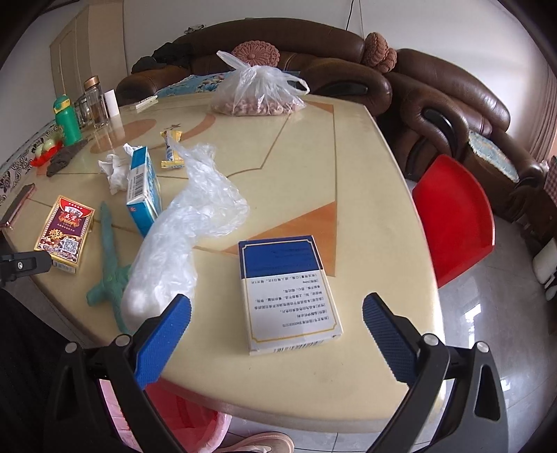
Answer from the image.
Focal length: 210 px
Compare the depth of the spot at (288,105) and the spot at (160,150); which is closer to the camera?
spot at (160,150)

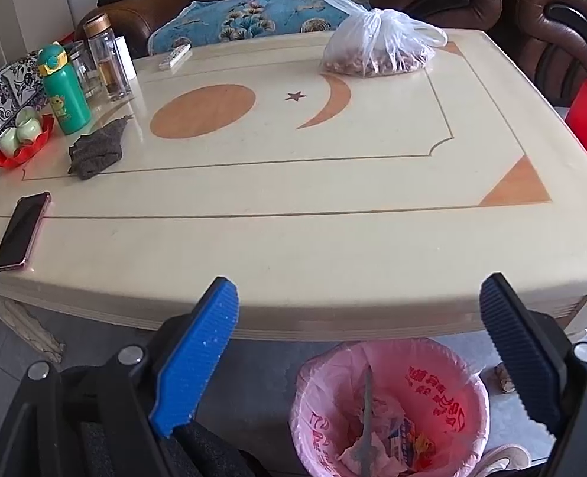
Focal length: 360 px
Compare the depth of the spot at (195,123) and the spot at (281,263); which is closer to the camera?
spot at (281,263)

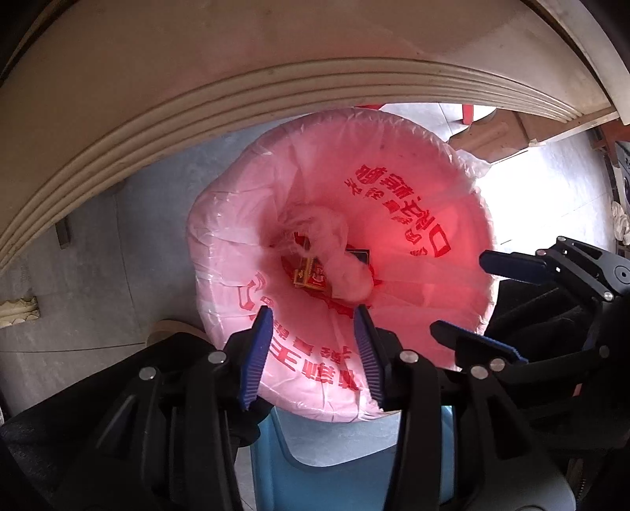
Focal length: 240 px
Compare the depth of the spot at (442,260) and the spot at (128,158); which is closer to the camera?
spot at (128,158)

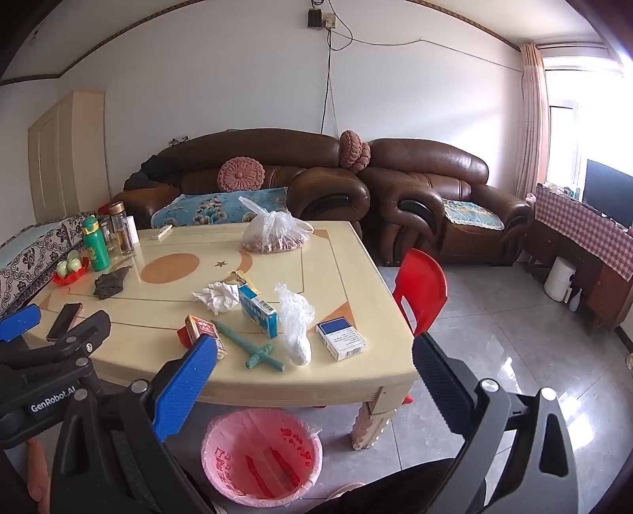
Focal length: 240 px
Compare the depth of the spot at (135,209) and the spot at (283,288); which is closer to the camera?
spot at (283,288)

